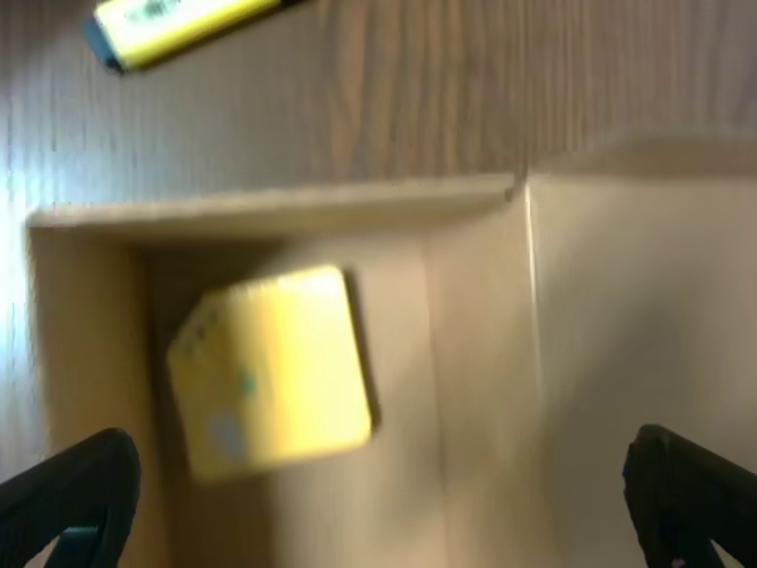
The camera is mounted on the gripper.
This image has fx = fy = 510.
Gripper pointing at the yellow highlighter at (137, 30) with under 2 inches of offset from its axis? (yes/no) No.
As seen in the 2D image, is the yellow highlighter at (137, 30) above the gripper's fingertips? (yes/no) Yes.
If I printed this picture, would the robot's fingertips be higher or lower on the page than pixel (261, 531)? The robot's fingertips are higher in the picture.
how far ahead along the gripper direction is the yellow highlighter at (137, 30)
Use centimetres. 16.4 centimetres from the fingertips.
